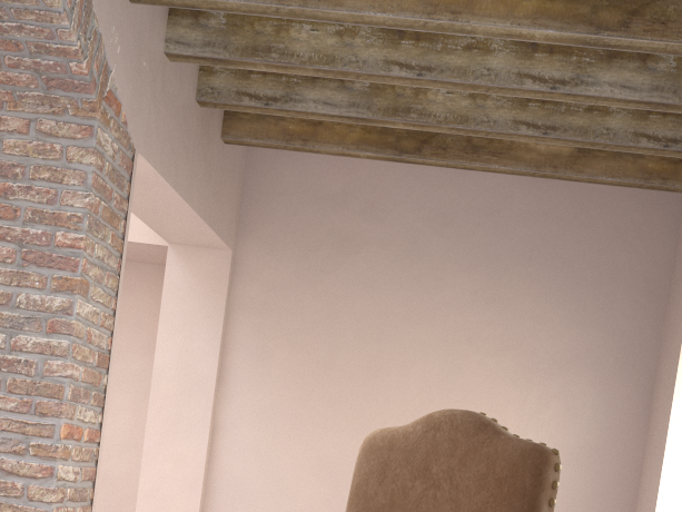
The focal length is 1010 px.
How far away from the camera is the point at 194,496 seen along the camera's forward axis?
585cm

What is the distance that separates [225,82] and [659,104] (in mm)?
1995

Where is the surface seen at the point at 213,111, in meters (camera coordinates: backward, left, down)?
(-5.48, 0.65, -0.70)

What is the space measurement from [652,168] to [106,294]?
113 inches

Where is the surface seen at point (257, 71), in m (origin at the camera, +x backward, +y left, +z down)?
(-5.15, 0.39, -0.83)

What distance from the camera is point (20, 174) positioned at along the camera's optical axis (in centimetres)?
393

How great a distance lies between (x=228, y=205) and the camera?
19.5 ft

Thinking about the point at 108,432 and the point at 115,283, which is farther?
the point at 108,432

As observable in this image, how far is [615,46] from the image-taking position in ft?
12.9

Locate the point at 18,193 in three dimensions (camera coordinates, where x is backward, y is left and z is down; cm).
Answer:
(-392, 119, -22)

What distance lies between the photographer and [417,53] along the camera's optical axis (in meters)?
4.51

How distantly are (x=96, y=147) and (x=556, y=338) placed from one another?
3.02 m

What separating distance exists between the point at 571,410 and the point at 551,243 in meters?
0.96

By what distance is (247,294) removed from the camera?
242 inches

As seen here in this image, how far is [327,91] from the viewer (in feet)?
16.7

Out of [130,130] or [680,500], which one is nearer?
[130,130]

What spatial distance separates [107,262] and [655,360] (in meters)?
3.26

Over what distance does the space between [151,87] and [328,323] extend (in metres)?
2.01

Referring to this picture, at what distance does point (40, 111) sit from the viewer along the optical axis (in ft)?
13.0

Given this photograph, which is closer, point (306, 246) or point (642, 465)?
point (642, 465)

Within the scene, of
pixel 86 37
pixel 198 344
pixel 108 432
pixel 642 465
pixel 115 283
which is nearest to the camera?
pixel 86 37

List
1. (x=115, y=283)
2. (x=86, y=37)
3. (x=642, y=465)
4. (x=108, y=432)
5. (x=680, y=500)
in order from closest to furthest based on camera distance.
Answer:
1. (x=86, y=37)
2. (x=115, y=283)
3. (x=680, y=500)
4. (x=642, y=465)
5. (x=108, y=432)

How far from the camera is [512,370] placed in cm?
589
